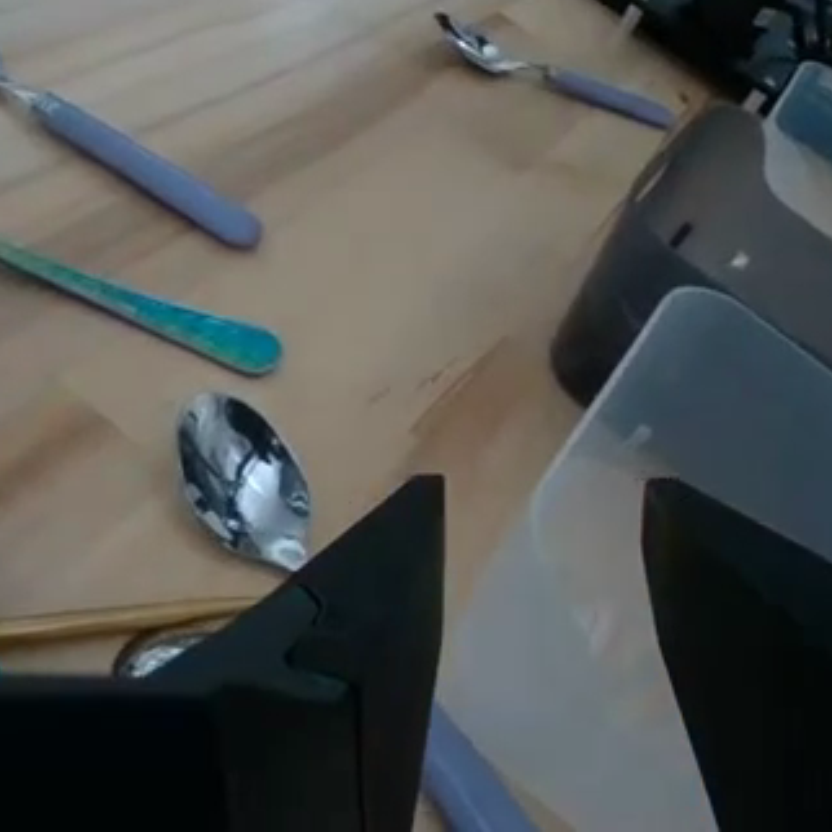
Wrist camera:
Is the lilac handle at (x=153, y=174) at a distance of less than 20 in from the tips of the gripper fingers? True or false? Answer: true
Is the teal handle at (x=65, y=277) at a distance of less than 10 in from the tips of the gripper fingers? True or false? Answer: true
